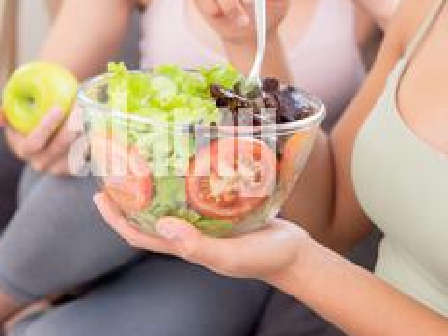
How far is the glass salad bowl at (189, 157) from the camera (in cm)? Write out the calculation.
Edges: (76, 95), (324, 117)
True span ≈ 16.6 cm
Span in pixels = √((324 - 76)² + (117 - 95)²) = 249 px
Focal length ≈ 1080 px
Depth = focal length · true span / span in pixels = 1080 · 16.6 / 249 = 72.0 cm
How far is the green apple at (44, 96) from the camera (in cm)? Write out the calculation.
Edges: (0, 97), (76, 96)
True span ≈ 8.8 cm
Span in pixels = √((76 - 0)² + (97 - 96)²) = 76 px
Depth = focal length · true span / span in pixels = 1080 · 8.8 / 76 = 125.1 cm
